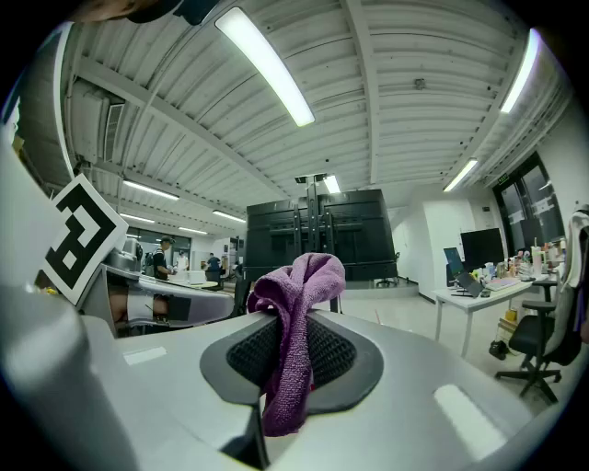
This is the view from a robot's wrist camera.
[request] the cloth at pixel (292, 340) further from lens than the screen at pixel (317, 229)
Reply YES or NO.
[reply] NO
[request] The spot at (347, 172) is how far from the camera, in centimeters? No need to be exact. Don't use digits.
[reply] two hundred fifty-five centimetres
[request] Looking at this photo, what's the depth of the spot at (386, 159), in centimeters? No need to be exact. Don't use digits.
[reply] two hundred six centimetres
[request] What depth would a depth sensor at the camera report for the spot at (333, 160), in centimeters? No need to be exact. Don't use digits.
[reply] two hundred twenty-five centimetres
